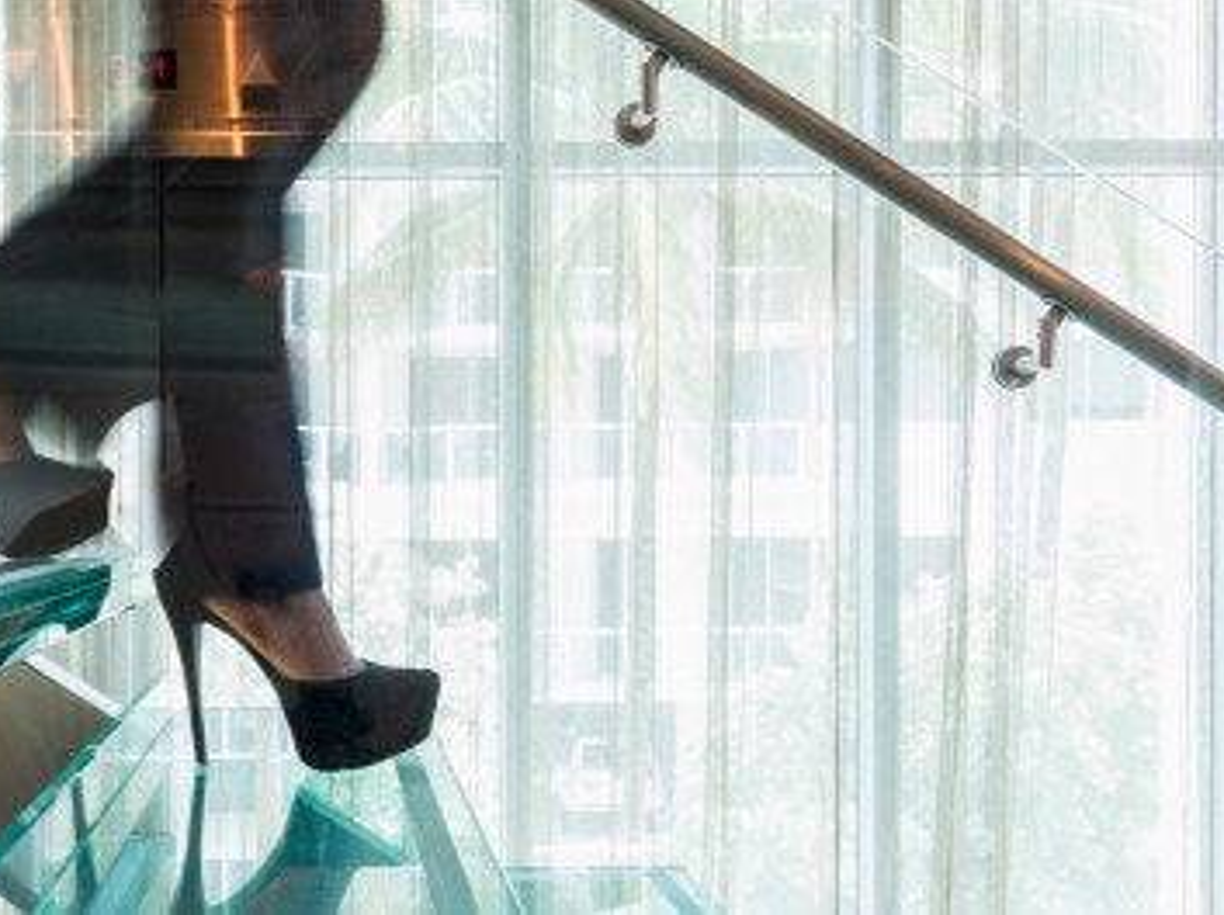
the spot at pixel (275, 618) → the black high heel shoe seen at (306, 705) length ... 0.3 feet.
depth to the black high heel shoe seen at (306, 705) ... 4.6 feet.
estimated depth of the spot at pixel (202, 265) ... 5.3 feet.
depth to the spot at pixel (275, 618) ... 4.8 feet.
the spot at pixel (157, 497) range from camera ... 5.1 feet.
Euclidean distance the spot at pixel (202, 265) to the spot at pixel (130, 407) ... 0.5 feet.
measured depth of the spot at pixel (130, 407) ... 5.3 feet.
